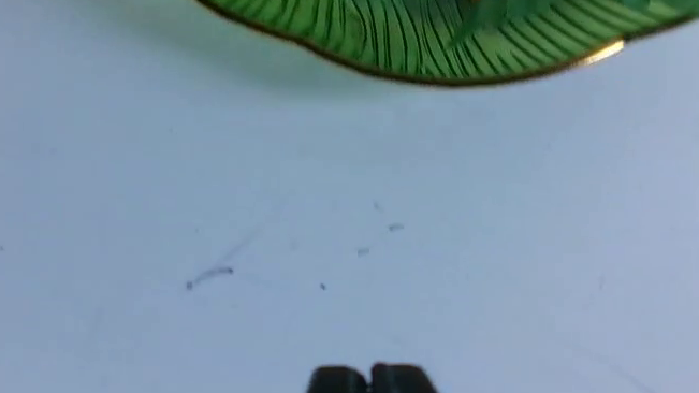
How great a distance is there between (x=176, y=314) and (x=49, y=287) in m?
0.044

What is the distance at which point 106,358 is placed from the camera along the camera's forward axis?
32.3 cm

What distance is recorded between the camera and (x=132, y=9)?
0.322 meters

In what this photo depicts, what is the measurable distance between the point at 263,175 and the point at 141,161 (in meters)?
0.041

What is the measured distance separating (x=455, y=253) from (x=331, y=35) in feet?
0.268

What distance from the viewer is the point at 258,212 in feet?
1.050

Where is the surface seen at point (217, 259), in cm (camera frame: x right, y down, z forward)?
(-4.4, 2.1, 32.1)

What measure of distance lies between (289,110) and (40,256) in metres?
0.096

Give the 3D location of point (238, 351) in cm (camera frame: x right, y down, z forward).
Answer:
(-3.6, 5.1, 32.1)

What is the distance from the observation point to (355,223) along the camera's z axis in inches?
12.54

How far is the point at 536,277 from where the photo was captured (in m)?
0.315

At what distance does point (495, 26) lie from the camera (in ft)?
0.959

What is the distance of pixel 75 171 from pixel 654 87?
0.190 meters

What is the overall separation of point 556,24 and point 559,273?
8.1 centimetres

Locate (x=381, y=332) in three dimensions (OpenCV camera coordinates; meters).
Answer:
(0.011, 0.044, 0.318)

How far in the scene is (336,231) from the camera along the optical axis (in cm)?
31.9

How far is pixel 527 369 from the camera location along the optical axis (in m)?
0.316

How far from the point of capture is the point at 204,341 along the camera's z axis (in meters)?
0.321
